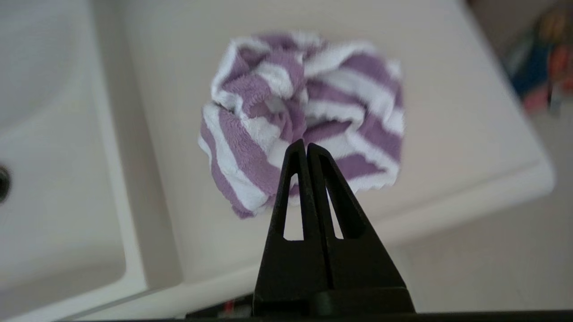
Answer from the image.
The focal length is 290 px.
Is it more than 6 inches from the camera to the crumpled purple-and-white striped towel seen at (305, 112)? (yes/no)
yes
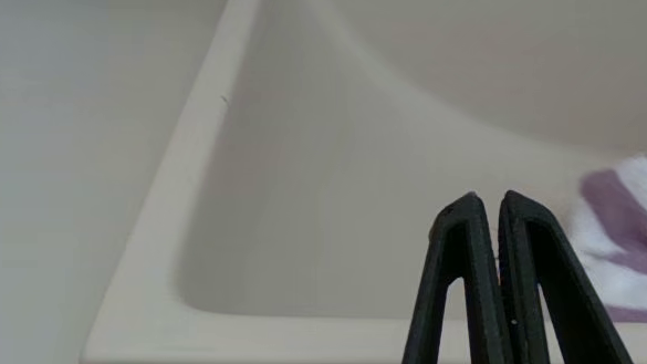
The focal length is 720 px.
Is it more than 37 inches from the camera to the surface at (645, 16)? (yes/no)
no
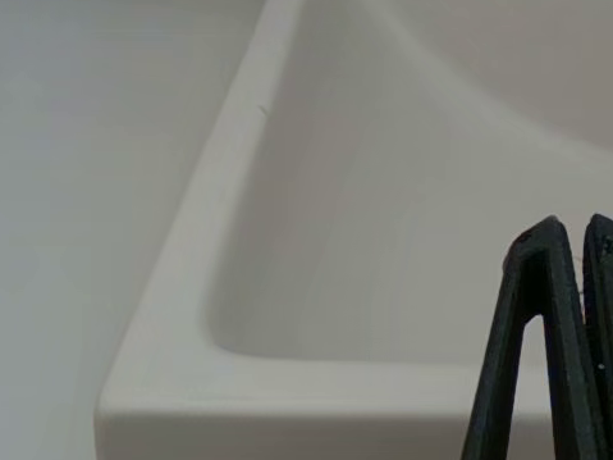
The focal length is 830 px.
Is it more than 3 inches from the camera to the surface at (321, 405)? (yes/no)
yes
